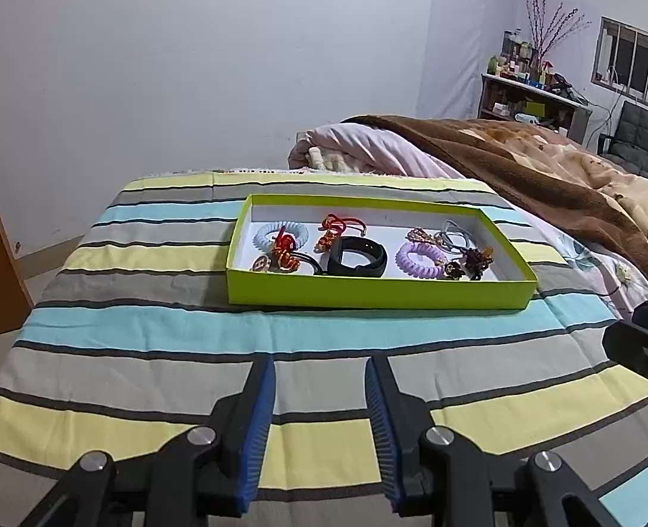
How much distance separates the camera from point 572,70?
188.3cm

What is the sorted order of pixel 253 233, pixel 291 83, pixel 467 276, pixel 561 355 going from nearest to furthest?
pixel 561 355, pixel 467 276, pixel 253 233, pixel 291 83

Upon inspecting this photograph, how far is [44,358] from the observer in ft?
0.696

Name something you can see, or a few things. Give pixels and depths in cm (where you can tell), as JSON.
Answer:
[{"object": "brown blanket", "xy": [592, 184]}, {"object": "light-blue coil hair tie", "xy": [301, 235]}, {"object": "purple coil hair tie", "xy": [420, 258]}, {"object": "shallow lime-green box", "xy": [378, 292], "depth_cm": 28.7}, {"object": "striped cloth", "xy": [181, 398], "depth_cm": 21.0}, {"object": "black band", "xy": [358, 256]}]

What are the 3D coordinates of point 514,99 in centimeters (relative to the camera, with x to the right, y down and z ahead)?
(135.3, -116.5, 215.6)

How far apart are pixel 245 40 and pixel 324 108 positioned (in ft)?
1.628

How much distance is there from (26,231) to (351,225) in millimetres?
1259

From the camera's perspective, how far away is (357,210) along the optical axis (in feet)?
1.346

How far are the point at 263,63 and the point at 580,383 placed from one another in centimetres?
142.0

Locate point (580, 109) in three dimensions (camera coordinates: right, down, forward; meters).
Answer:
(1.633, -0.983, 1.753)

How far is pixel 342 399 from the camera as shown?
0.733 ft

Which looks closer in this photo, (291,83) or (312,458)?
(312,458)

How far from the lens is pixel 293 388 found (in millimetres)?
228

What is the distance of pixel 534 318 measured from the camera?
0.301 m

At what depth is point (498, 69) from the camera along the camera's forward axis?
205.1 cm

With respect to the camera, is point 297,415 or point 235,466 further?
point 297,415

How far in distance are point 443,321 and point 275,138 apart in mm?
1348

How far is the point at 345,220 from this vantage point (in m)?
0.409
